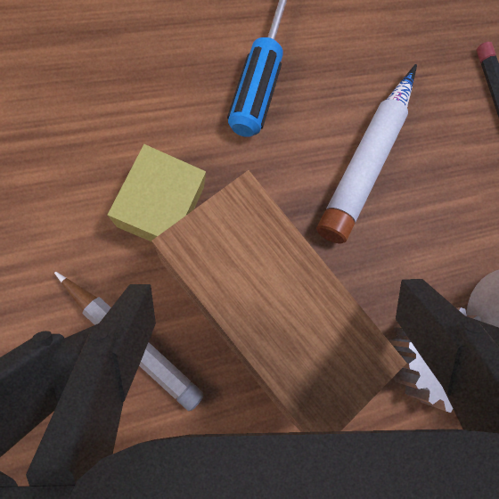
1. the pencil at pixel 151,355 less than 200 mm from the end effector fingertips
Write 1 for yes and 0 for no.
1
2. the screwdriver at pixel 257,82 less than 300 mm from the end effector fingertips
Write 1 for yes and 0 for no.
1
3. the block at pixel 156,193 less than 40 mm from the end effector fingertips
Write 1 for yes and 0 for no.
0
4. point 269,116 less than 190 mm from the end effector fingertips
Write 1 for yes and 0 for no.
1
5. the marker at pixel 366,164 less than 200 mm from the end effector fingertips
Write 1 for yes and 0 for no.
1
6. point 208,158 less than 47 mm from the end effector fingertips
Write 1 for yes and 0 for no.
0
